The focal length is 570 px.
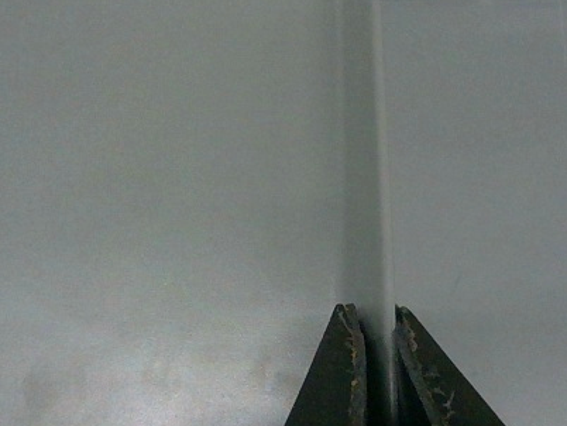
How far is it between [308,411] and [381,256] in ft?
0.096

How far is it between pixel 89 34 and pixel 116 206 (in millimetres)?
49

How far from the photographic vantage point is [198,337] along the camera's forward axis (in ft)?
0.353

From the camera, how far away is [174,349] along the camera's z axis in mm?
107

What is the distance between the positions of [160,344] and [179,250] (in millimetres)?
19

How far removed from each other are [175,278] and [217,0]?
7.3 centimetres

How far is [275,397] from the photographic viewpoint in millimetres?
100

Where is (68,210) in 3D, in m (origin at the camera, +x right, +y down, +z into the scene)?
(-0.046, -0.001, 0.122)

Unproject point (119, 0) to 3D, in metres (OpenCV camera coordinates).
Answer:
(-0.042, -0.054, 0.145)

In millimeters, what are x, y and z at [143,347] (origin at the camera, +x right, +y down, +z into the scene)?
(-26, 25, 108)

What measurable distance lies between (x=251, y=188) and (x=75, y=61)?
0.188 ft

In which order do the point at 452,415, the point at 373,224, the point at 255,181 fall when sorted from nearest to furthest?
the point at 452,415
the point at 373,224
the point at 255,181

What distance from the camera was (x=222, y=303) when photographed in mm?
110

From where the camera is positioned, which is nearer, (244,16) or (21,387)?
(21,387)

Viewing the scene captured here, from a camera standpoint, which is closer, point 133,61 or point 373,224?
point 373,224

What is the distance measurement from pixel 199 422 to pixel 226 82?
0.075 metres

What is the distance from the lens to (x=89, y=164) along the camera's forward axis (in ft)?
0.418

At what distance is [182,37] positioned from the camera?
0.140 meters

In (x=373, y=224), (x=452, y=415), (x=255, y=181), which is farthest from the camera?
(x=255, y=181)

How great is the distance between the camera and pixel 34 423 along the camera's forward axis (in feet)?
0.344

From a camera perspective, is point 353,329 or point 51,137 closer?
point 353,329

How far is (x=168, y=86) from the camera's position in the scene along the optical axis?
0.135 meters

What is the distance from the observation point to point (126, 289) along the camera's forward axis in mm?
114
